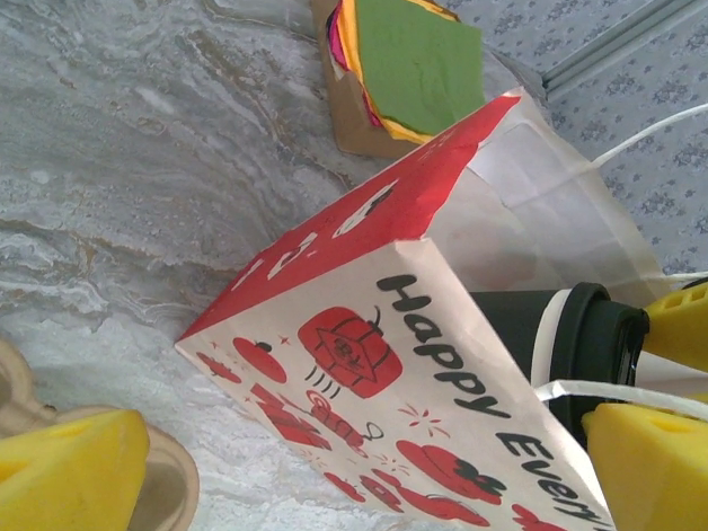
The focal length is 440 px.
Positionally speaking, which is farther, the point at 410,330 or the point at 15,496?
the point at 410,330

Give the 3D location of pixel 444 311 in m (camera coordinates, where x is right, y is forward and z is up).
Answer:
(0.028, 0.137, -0.014)

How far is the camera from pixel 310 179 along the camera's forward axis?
45.0 centimetres

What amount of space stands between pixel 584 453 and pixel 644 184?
0.757m

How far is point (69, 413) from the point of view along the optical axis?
24.6cm

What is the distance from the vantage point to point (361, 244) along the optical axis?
158 millimetres

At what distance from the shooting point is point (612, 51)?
30.95 inches

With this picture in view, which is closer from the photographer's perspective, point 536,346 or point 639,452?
point 639,452

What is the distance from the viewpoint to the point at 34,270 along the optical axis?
0.297m

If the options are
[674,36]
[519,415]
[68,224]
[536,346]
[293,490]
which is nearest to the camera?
[519,415]

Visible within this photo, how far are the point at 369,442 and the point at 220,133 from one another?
30.0 centimetres

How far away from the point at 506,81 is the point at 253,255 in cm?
58.1

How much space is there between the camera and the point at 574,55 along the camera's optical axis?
81.7cm

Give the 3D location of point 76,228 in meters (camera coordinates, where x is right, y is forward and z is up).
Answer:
(-0.200, 0.318, 0.027)

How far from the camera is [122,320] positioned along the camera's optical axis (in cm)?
31.9

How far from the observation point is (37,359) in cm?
28.5

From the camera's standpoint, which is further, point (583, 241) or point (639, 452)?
point (583, 241)

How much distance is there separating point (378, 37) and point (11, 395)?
0.461 m

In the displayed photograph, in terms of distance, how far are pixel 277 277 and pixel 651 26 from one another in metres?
0.847

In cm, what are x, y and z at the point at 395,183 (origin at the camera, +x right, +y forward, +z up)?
(1.8, 19.7, 3.6)

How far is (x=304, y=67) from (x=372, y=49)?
0.077 m

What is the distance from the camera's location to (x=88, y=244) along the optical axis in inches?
12.58

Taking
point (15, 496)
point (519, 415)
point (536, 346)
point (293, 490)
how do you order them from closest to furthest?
point (15, 496) < point (519, 415) < point (536, 346) < point (293, 490)
